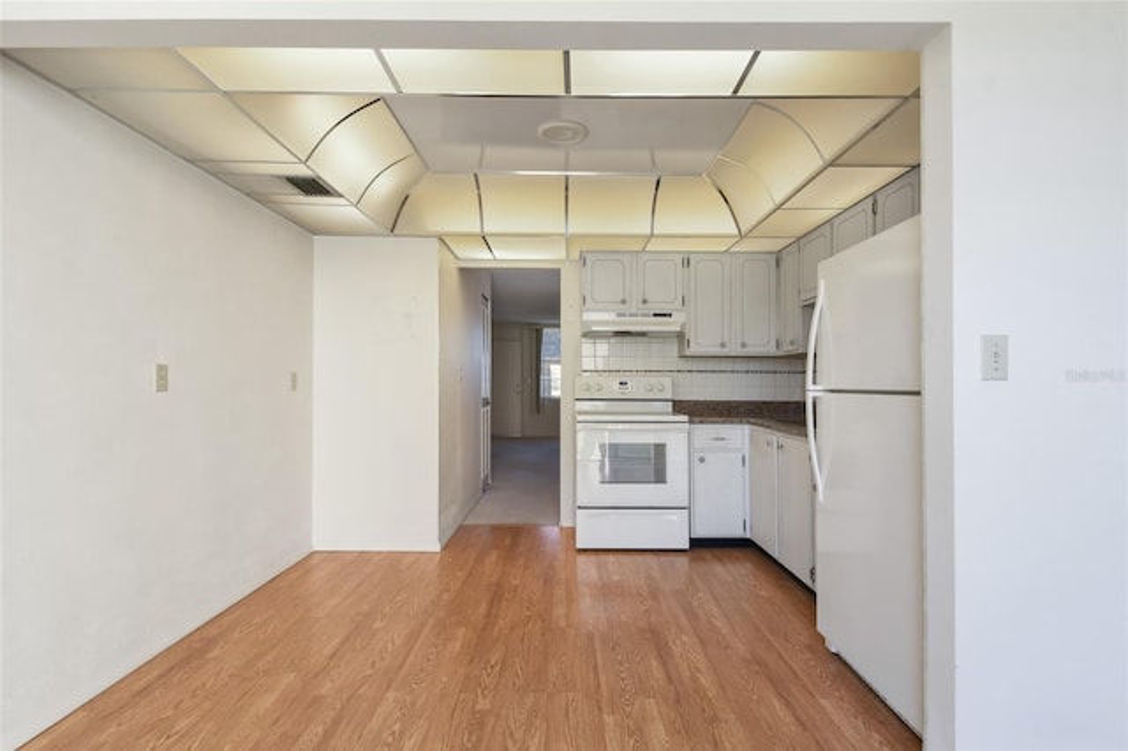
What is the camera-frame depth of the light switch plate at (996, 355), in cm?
147.0
